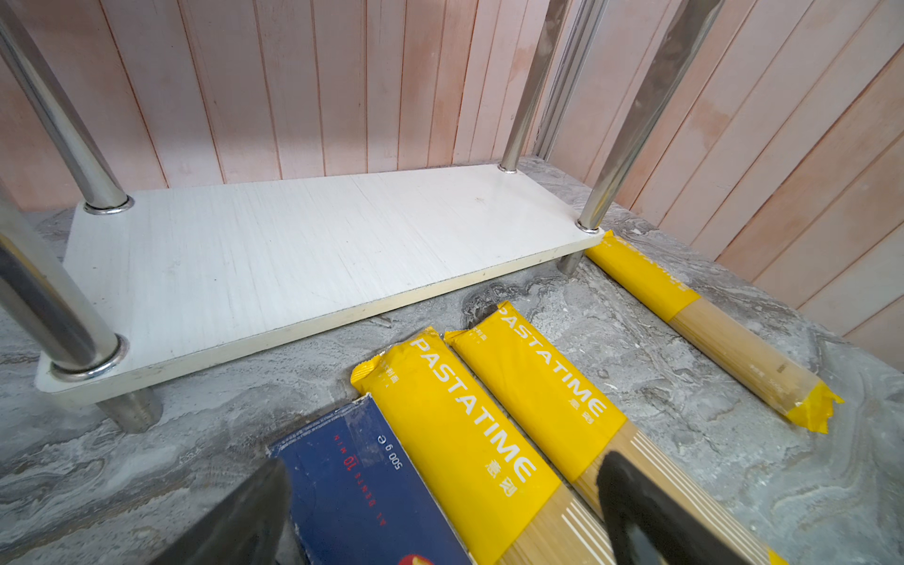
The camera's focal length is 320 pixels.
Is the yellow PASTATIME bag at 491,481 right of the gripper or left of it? right
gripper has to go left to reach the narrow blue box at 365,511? yes
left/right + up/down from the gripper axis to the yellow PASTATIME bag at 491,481 0.032 m right, 0.107 m down
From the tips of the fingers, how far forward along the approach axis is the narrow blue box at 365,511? approximately 0.042 m
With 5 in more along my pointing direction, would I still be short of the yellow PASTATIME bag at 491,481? no
